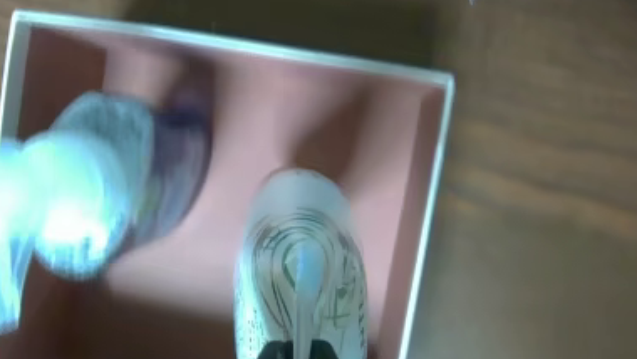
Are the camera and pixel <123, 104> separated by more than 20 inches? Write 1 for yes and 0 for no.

0

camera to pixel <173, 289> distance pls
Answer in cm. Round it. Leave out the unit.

33

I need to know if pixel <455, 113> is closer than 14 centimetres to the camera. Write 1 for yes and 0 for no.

0

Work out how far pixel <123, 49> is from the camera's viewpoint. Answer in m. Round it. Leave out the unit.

0.32

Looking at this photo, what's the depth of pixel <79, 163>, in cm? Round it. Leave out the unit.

20

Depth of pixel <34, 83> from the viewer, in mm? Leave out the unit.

249

